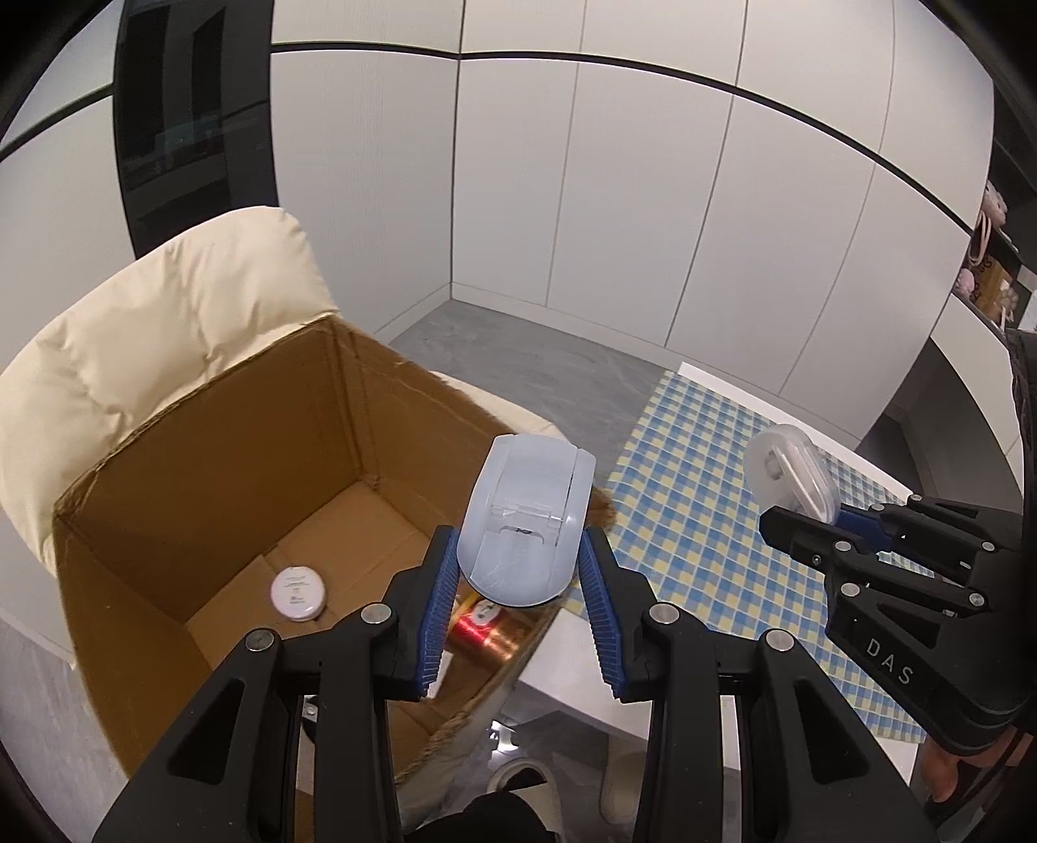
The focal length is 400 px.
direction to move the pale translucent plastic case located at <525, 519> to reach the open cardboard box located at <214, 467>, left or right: left
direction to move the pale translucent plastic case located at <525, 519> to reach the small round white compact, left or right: left
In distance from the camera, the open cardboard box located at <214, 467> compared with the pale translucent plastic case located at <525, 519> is farther.
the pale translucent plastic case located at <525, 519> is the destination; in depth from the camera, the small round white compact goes closer
